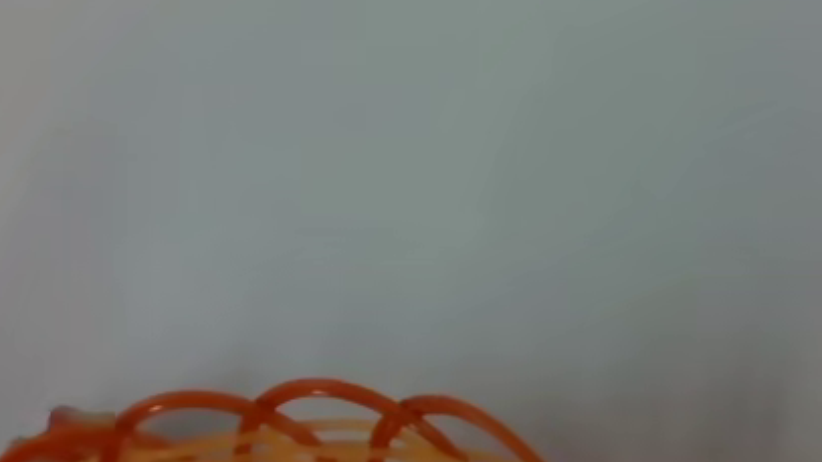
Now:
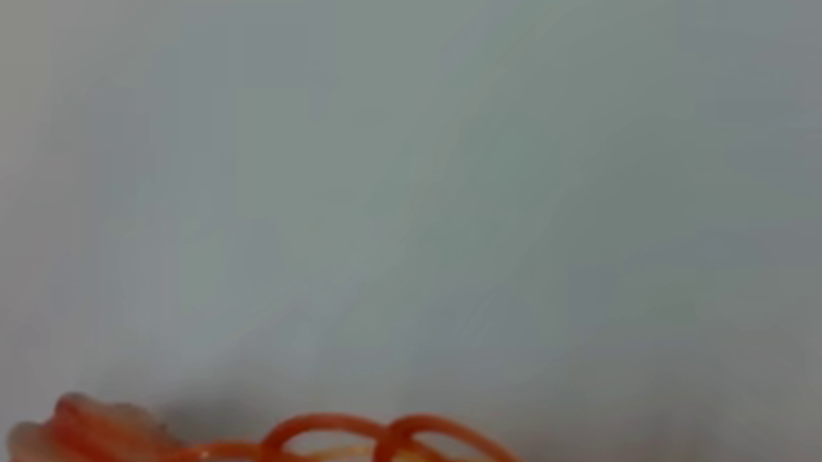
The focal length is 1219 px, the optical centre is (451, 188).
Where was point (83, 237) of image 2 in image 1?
[78, 261]
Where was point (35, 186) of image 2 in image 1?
[34, 218]
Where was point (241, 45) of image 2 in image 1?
[213, 71]
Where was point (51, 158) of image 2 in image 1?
[48, 191]
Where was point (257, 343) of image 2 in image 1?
[231, 346]
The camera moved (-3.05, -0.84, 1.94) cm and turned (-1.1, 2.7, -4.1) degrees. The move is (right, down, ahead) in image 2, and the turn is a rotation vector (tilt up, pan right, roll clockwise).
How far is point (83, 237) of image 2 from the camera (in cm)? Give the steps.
Same point in image 1: (78, 261)
Lens distortion: small
Corrected for the turn = (78, 261) rotated by (1.1, -2.7, 4.1) degrees = (11, 209)
Parallax in x = 11 - 83 = -72 px
Pixels from centre = 11 - 451 = -440 px
Depth = (focal length * move right - pixels from centre * move ahead) / parallax = (1219 * (-3.05) - (-440) * 1.94) / (-72) = (-3717.95 - (-853.6)) / (-72) = -2864.35 / (-72) = 39.8 cm
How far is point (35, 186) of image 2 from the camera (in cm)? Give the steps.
Same point in image 1: (34, 218)
Lens distortion: small
Corrected for the turn = (34, 218) rotated by (1.1, -2.7, 4.1) degrees = (-31, 162)
Parallax in x = -31 - 35 = -66 px
Pixels from centre = -31 - 451 = -482 px
Depth = (focal length * move right - pixels from centre * move ahead) / parallax = (1219 * (-3.05) - (-482) * 1.94) / (-66) = (-3717.95 - (-935.08)) / (-66) = -2782.87 / (-66) = 42.2 cm
